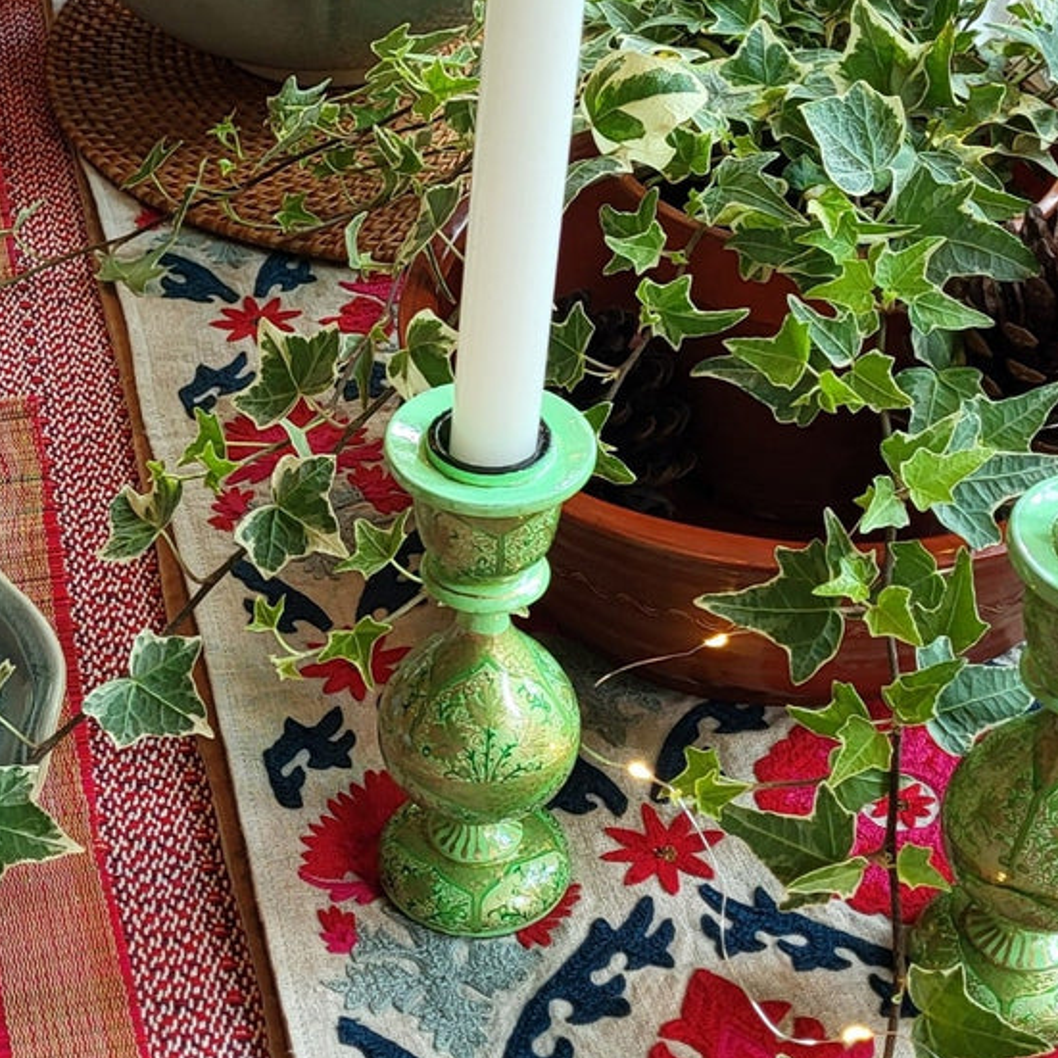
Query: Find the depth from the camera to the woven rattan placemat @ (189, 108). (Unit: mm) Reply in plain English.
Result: The woven rattan placemat @ (189, 108) lies at roughly 1360 millimetres from the camera.
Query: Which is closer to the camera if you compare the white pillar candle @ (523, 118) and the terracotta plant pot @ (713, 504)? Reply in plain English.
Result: In this photo, of the white pillar candle @ (523, 118) and the terracotta plant pot @ (713, 504), the one closer to the camera is the white pillar candle.
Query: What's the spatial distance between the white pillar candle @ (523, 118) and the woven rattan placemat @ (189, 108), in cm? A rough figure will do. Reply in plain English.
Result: The white pillar candle @ (523, 118) and the woven rattan placemat @ (189, 108) are 52 centimetres apart.
